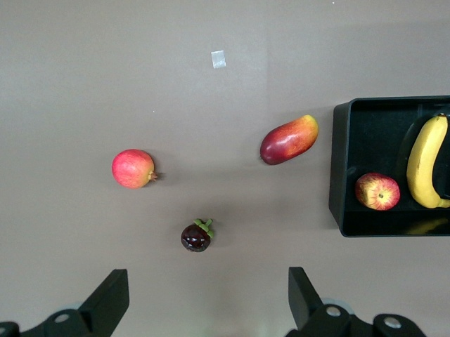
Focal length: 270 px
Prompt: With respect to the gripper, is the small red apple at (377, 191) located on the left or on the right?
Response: right

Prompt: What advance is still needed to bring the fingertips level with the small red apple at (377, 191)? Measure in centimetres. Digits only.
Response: 33.7

